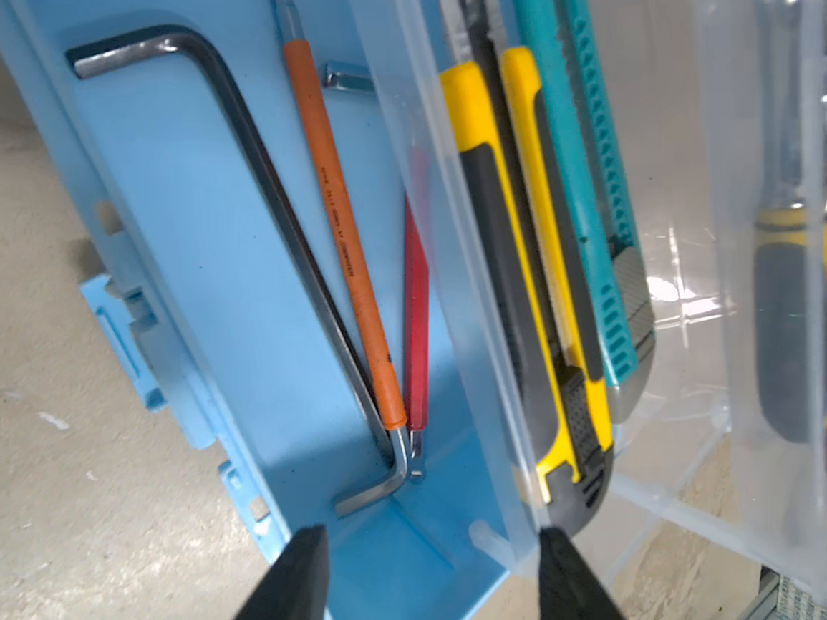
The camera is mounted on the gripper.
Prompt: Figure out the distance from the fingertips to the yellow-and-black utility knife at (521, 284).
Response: Approx. 6.9 centimeters

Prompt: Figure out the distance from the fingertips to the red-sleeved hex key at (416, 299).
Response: Approx. 14.6 centimeters

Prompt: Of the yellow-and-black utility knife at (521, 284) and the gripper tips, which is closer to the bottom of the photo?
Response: The gripper tips

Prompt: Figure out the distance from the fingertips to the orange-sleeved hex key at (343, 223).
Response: Approx. 13.5 centimeters

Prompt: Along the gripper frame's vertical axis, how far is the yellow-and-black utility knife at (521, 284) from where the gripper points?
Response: Up by 2.7 centimeters

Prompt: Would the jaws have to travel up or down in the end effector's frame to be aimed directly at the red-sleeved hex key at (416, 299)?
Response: Down

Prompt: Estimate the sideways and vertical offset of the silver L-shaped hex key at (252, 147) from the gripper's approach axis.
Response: Left by 6.4 centimeters; up by 4.8 centimeters

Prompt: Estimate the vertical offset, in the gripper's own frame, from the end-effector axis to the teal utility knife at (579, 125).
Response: Up by 6.0 centimeters

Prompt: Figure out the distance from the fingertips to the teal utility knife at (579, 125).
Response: Approx. 12.4 centimeters

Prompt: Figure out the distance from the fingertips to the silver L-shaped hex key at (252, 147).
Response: Approx. 14.7 centimeters

